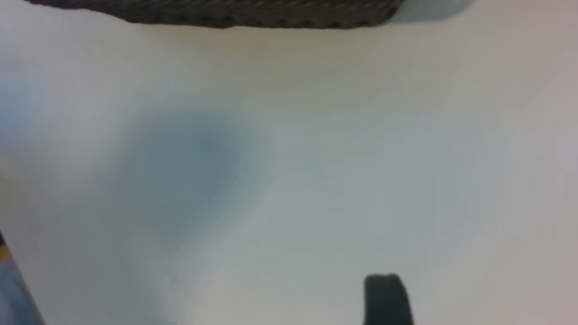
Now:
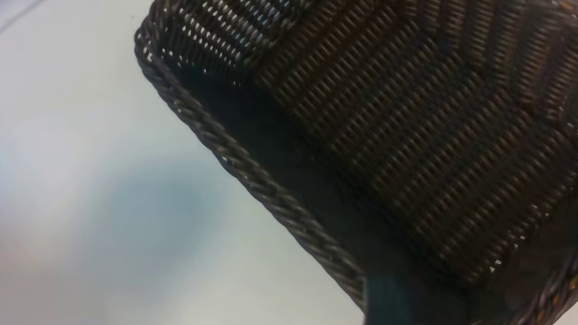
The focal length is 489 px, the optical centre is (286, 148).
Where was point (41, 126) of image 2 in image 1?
[68, 64]
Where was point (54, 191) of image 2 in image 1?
[77, 129]
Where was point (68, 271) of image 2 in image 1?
[85, 209]
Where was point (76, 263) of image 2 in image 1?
[94, 202]
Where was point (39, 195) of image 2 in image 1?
[61, 133]
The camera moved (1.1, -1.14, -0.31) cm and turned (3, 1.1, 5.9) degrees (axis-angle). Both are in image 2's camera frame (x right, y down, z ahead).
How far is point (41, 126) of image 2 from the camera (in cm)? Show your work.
Match in image 1: (68, 64)
Lens distortion: small
Without the rotation = (68, 64) rotated by (-3, -1.1, -5.9) degrees = (52, 113)
Parallax in y = 113 - 126 = -13 px
Pixels from centre = 113 - 148 = -35 px
Depth = (focal length × move down - pixels from centre × move ahead) / parallax = (489 × (-1.14) - (-35) × (-0.31)) / (-13) = (-557.46 - 10.85) / (-13) = -568.31 / (-13) = 43.7 cm
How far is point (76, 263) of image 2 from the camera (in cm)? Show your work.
Match in image 1: (94, 202)
Lens distortion: small
Without the rotation = (94, 202) rotated by (-3, -1.1, -5.9) degrees = (89, 249)
Parallax in y = 249 - 263 = -14 px
Pixels from centre = 249 - 148 = 101 px
Depth = (focal length × move down - pixels from centre × move ahead) / parallax = (489 × (-1.14) - 101 × (-0.31)) / (-14) = (-557.46 - (-31.31)) / (-14) = -526.15 / (-14) = 37.6 cm
